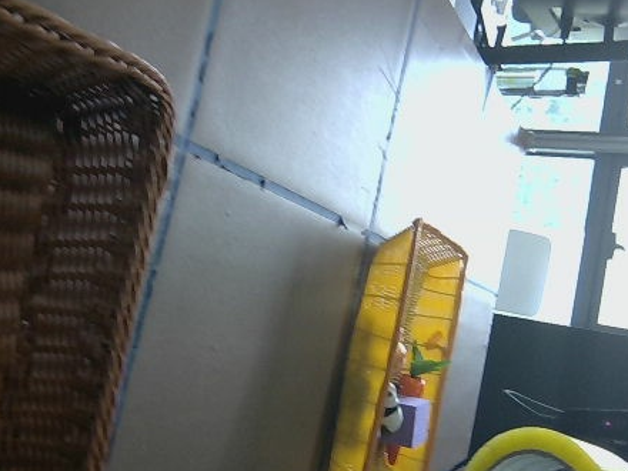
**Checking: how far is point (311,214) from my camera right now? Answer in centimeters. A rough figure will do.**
That's 74 cm.

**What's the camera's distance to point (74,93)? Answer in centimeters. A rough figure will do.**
The camera is 40 cm from point (74,93).

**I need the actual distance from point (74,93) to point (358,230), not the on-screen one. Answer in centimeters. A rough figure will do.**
That's roughly 50 cm.

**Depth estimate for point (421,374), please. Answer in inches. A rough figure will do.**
Maybe 41 in.

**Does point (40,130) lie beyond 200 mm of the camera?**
yes

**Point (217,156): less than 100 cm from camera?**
yes

